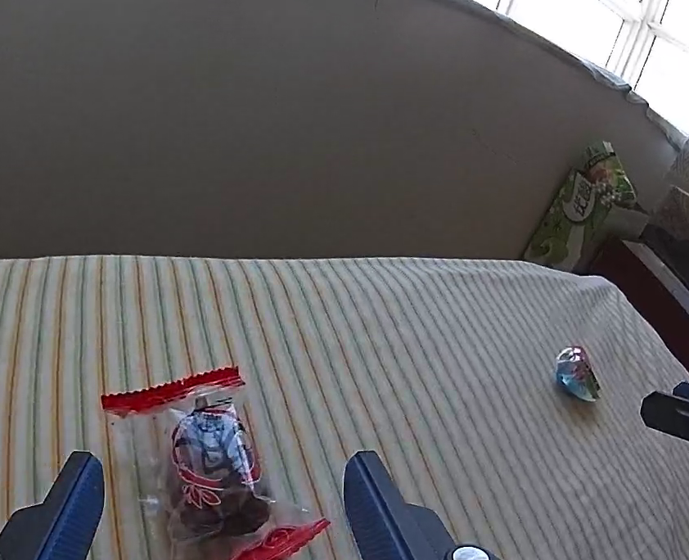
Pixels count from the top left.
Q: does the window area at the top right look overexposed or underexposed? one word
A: overexposed
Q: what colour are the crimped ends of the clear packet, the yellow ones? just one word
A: red
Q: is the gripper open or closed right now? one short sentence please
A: the gripper is open.
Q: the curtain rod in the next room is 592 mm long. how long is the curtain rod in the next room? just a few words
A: 592 mm long
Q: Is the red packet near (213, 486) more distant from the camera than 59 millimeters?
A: yes
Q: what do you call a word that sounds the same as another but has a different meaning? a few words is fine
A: it's called a homophone
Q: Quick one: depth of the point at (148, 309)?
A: The point at (148, 309) sits about 225 millimeters away.
